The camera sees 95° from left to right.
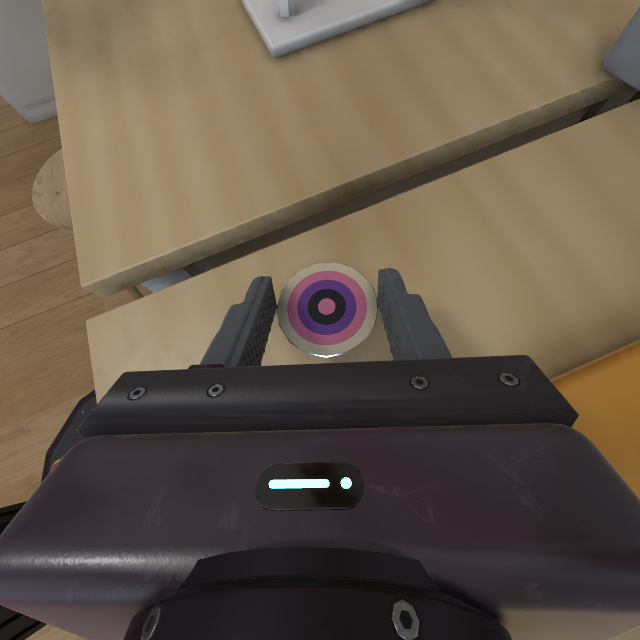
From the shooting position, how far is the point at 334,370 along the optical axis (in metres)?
0.076

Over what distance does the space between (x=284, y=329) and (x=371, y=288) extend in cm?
5.4

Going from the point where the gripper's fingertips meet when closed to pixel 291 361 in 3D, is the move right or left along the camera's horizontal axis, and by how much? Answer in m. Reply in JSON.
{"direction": "left", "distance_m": 0.023}

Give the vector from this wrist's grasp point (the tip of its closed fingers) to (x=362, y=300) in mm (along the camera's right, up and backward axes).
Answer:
(21, -7, -1)

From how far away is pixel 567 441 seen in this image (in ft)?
0.179

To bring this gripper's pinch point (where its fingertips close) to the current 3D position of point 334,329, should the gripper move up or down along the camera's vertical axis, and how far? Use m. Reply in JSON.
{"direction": "down", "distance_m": 0.023}

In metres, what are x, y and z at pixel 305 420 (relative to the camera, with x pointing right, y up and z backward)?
(-0.003, -0.022, -0.064)

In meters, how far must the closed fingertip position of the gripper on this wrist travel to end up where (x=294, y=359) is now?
0.063

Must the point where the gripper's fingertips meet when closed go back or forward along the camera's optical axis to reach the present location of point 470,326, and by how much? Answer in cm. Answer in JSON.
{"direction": "forward", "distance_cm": 3.7}

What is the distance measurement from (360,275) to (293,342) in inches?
2.15

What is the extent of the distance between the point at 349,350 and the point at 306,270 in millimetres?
54

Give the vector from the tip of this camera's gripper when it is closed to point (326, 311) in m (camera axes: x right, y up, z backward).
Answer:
(0.001, -0.013, 0.000)

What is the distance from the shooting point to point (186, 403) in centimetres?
7.1

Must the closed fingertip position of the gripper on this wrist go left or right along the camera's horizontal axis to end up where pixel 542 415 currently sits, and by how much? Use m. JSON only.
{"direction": "right", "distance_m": 0.043}

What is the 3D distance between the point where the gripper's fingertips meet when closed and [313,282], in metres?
0.011

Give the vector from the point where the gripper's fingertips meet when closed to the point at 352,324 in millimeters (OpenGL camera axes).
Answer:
(15, -20, 3)

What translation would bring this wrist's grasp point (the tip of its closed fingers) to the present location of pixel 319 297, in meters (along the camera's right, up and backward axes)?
(-0.003, -0.005, -0.004)

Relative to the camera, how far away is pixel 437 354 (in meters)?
0.096

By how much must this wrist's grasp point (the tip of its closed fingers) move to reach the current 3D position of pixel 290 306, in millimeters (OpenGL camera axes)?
(-20, -10, -3)

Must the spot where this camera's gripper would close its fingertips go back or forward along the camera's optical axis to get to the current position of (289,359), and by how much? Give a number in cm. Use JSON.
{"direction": "forward", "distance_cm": 4.0}
